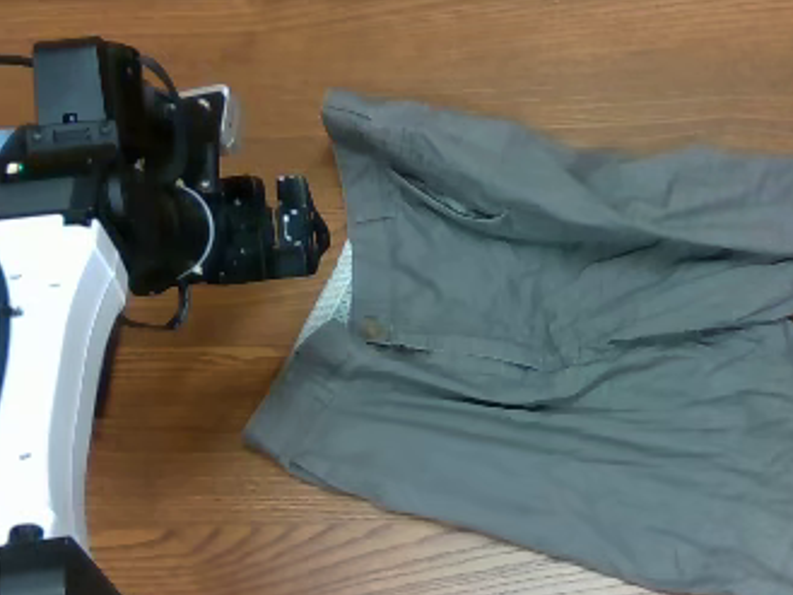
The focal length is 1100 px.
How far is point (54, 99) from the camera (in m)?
0.604
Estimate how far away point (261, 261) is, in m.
0.711
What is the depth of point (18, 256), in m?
0.515
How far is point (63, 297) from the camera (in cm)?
50.5
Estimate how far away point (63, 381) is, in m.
0.487
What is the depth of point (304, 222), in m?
0.727
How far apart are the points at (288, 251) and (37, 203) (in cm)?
20.9
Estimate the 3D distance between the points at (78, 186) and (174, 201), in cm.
12.8
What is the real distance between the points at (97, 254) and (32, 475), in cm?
12.8
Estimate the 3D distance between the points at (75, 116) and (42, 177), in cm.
7.4
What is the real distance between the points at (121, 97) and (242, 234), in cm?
11.9
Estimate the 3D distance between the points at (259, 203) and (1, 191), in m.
0.193
